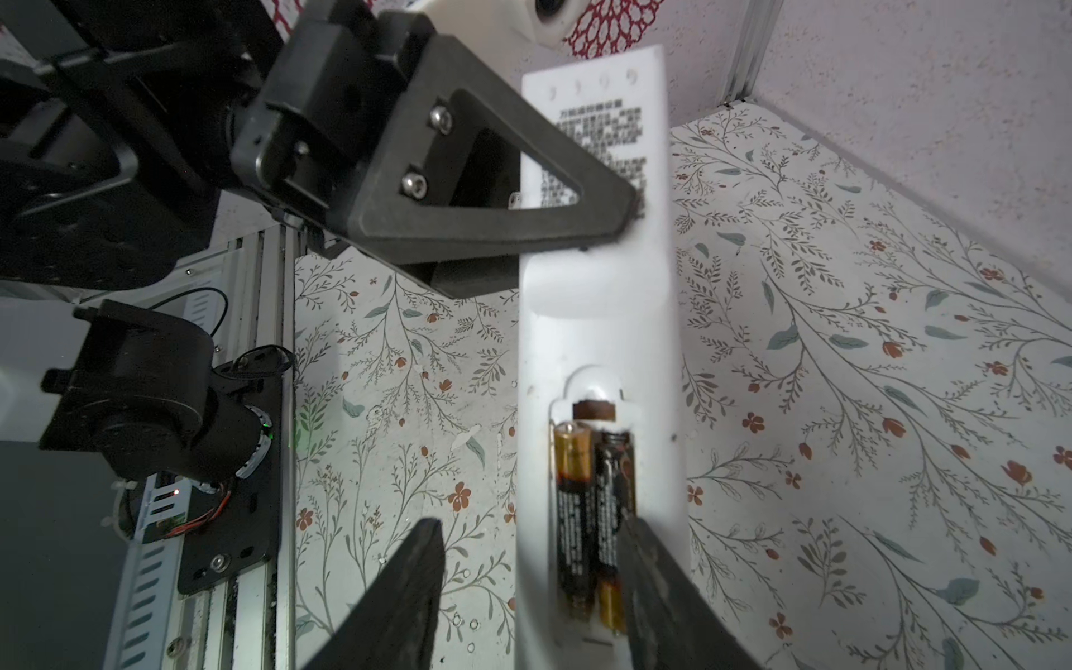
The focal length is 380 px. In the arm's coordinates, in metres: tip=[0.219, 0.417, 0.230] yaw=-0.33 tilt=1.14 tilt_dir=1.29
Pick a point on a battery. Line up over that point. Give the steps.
Battery: at (575, 498)
Spot straight below the gripper: (531, 545)
Offset right in the image ≈ 0.013 m
Offset up in the image ≈ 0.009 m
Image right, in the arm's axes = (cos(yaw), sin(yaw)) = (cos(-0.33), sin(-0.33)) = (0.946, -0.324)
Image up, in the arm's axes = (-sin(yaw), cos(yaw)) = (0.324, 0.946)
Move = offset right × image right + offset up × image up = 0.013 × (0.946, -0.324) + 0.009 × (0.324, 0.946) = (0.015, 0.004) m
Goal = tip + move = (0.219, 0.417) + (0.015, 0.004) = (0.234, 0.421) m
Length of the move = √(0.015² + 0.004²) = 0.016 m
Lined up before moving (within 0.02 m)? 0.016 < 0.02, so yes
